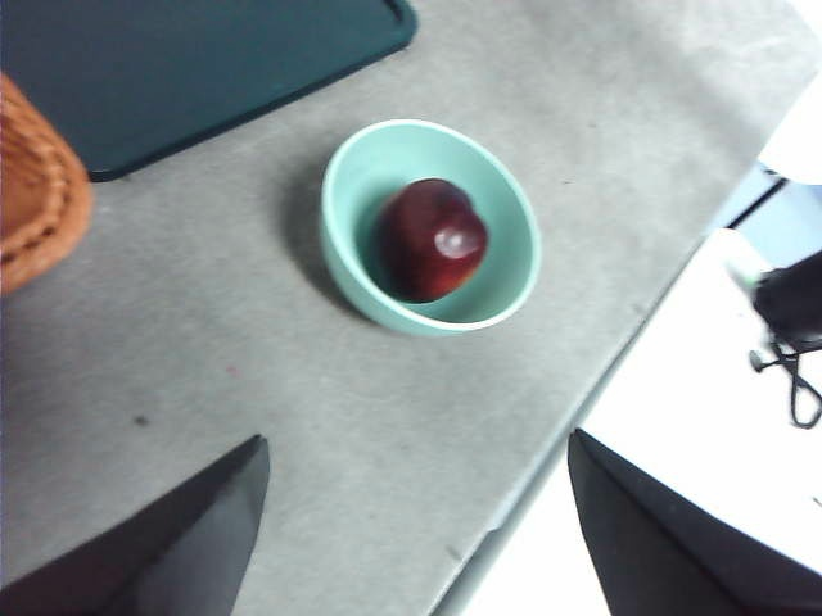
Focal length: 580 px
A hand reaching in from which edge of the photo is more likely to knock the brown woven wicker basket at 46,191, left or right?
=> Left
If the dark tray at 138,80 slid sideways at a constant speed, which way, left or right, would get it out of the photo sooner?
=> Left
